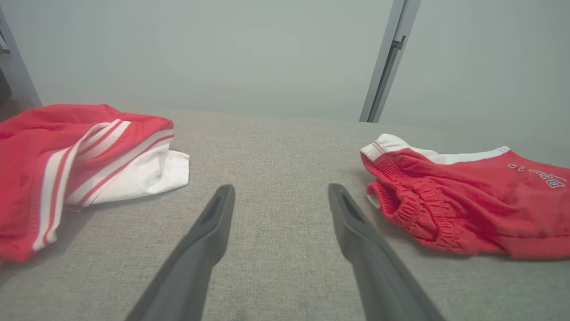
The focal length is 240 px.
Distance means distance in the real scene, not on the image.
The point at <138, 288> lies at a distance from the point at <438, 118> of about 90.5 cm.
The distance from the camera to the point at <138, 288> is 15.9 cm.
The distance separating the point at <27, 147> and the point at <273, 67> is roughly 56.8 cm.
